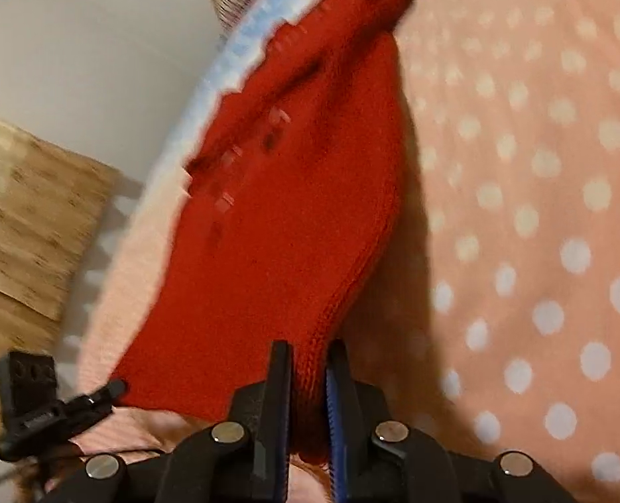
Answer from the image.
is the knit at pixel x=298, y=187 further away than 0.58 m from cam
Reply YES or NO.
NO
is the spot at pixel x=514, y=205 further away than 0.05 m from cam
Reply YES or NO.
YES
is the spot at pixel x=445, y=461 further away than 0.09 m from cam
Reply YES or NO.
NO
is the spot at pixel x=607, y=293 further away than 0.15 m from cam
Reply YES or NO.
NO
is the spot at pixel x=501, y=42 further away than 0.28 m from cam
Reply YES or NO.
NO
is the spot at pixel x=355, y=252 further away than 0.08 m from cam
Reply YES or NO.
YES
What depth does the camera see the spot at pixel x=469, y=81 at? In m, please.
0.146 m
